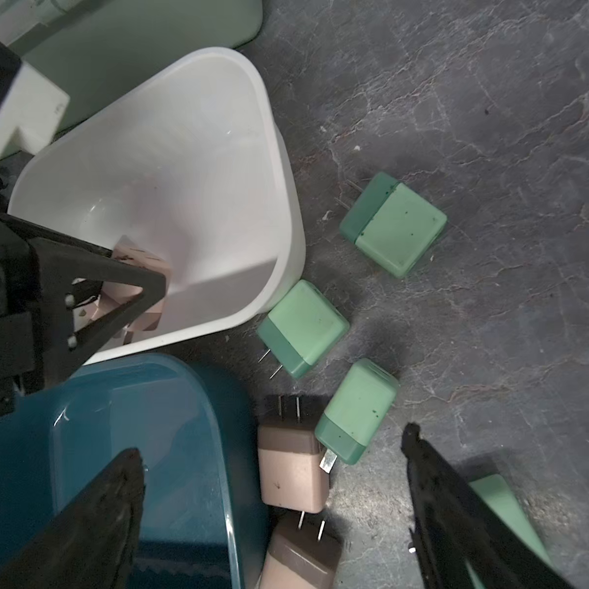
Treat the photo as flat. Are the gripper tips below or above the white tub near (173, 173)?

below

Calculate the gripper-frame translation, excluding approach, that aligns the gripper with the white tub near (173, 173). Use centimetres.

left 9.1 centimeters; up 4.2 centimeters

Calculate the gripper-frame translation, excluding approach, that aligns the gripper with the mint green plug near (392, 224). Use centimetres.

right 6.7 centimeters; up 3.4 centimeters

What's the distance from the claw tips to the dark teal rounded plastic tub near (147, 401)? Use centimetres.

22.1 centimeters

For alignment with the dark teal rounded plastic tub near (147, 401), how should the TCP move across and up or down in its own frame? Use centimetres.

left 11.0 centimeters; down 12.0 centimeters

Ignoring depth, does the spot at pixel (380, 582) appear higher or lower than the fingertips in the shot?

lower

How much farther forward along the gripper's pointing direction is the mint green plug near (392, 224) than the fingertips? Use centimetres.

12.2 centimeters

